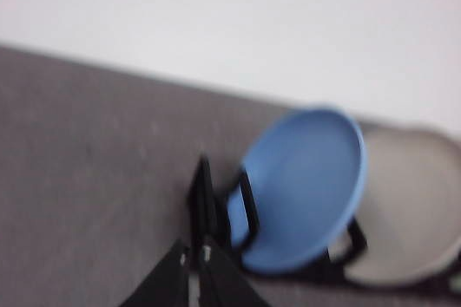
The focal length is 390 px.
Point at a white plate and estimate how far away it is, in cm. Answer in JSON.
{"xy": [410, 210], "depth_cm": 45.5}
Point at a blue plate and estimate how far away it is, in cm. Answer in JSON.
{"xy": [306, 166], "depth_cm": 45.6}
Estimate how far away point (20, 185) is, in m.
0.48
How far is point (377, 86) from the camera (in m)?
0.85
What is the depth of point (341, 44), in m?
0.79
